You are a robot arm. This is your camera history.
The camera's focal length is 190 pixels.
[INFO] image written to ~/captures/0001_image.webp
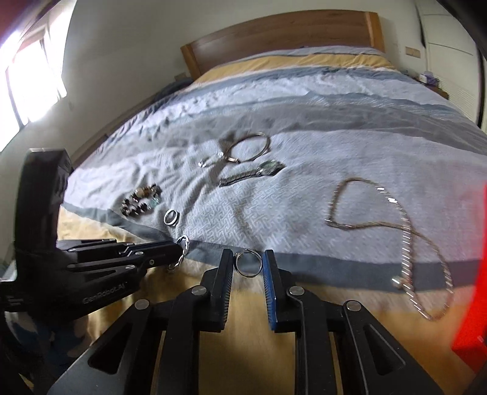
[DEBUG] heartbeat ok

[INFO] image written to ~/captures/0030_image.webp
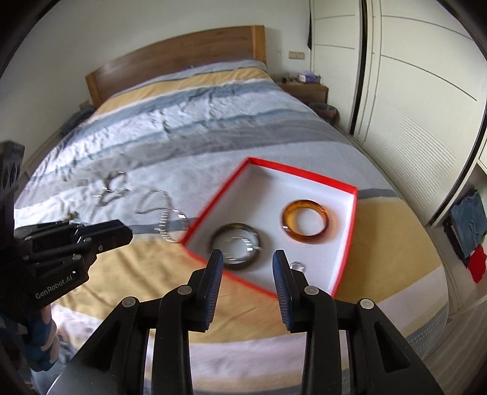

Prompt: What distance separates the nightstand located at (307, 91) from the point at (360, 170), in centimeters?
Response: Roughly 138.7 cm.

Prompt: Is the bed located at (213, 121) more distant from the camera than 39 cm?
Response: Yes.

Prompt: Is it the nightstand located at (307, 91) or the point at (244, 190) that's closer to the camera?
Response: The point at (244, 190).

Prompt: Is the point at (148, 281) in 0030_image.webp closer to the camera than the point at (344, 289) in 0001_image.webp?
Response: No.

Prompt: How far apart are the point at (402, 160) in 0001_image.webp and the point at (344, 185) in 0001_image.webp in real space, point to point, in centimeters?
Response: Roughly 9.1 cm.

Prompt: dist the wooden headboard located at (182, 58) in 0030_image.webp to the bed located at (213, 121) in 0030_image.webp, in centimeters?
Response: Roughly 134.0 cm.

